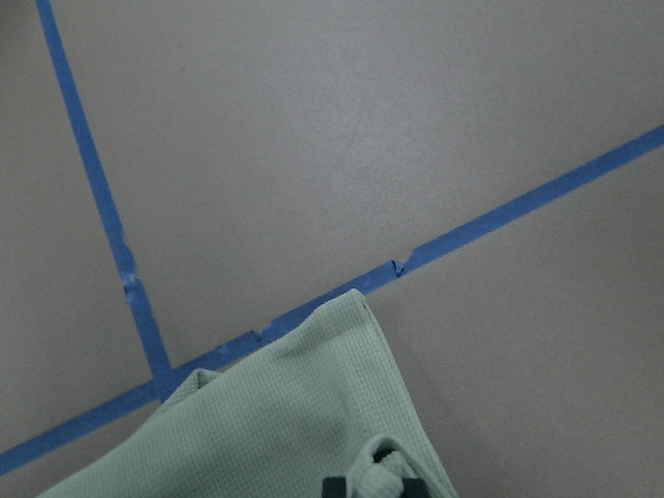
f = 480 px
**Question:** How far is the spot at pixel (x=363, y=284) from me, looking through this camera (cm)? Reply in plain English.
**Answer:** The distance from the camera to the spot at pixel (x=363, y=284) is 23.7 cm.

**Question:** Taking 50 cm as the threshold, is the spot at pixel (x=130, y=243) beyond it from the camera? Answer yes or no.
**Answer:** no

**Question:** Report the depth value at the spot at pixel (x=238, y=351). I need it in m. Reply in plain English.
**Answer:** Along the camera's viewing axis, the spot at pixel (x=238, y=351) is 0.230 m out.

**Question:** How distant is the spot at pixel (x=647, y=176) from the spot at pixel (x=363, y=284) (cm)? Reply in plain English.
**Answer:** Measured point to point, the spot at pixel (x=363, y=284) and the spot at pixel (x=647, y=176) are 15.8 cm apart.

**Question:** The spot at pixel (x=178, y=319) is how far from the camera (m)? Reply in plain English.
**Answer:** The spot at pixel (x=178, y=319) appears at a camera distance of 0.239 m.

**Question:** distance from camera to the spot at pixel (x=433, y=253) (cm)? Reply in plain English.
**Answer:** From the lens, the spot at pixel (x=433, y=253) is about 24.1 cm away.

